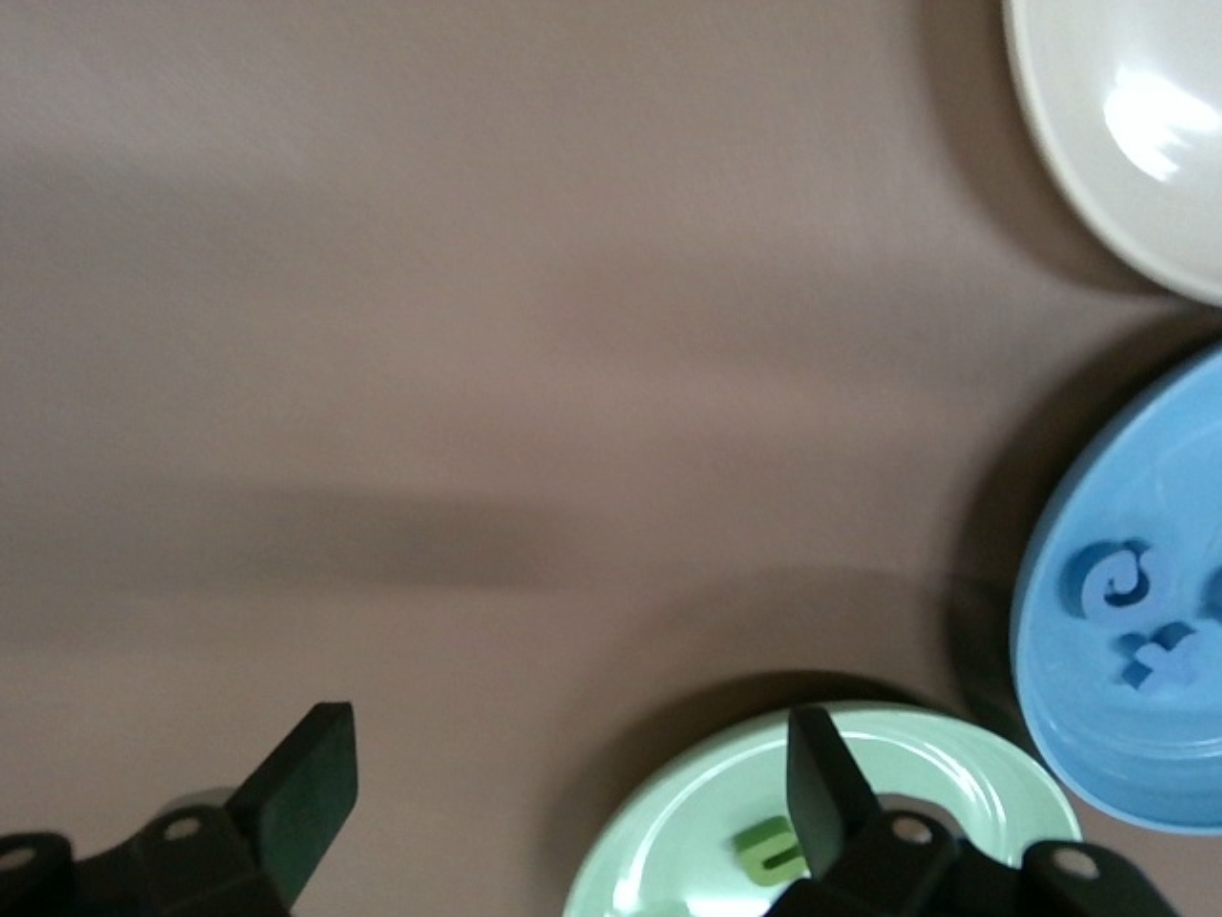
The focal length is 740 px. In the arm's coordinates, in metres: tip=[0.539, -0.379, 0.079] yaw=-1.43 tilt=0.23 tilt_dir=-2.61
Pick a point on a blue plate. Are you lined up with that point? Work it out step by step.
Blue plate: at (1117, 600)
Going straight down, the gripper lands at: (561, 575)
Error right in the picture ~ 0.194 m
Error up in the picture ~ -0.018 m
Picture right, in the arm's axes = (cos(yaw), sin(yaw)) = (cos(-1.43), sin(-1.43)) = (0.140, -0.990)
Picture up, in the arm's axes = (-sin(yaw), cos(yaw)) = (0.990, 0.140)
Move = error right * picture right + error up * picture up = 0.194 * (0.140, -0.990) + (-0.018) * (0.990, 0.140) = (0.009, -0.195) m
New position = tip + move = (0.539, -0.379) + (0.009, -0.195) = (0.548, -0.574) m
Length of the move = sqrt(0.009**2 + (-0.195)**2) = 0.195 m
Lined up (within 0.02 m)? 0.195 >= 0.02, so no
